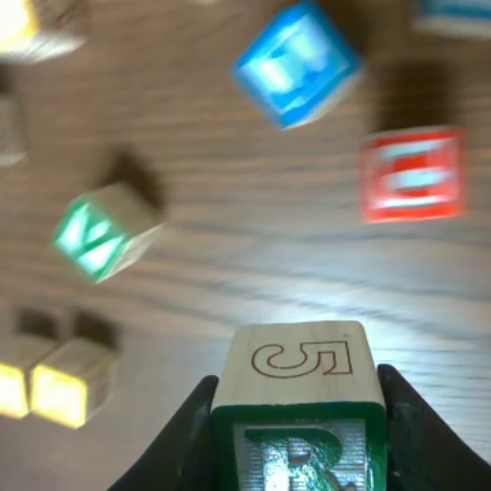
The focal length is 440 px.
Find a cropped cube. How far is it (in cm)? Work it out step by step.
Position in the image: (75, 375)
Endpoints: (35, 367), (109, 395)
Size in pixels = √((109 - 35)² + (395 - 367)²) = 79 px
Real size ≈ 4.2 cm
Distance = focal length · real size / size in pixels = 440 · 4.2 / 79 = 23.4 cm
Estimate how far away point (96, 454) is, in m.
0.280
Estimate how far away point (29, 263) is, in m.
0.246
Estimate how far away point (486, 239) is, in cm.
18.3
